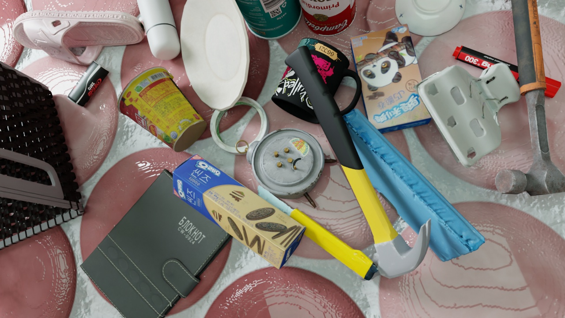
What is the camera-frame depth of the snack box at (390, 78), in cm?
60.2
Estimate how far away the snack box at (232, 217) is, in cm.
59.4
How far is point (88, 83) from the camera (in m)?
0.702
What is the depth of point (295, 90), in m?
0.556
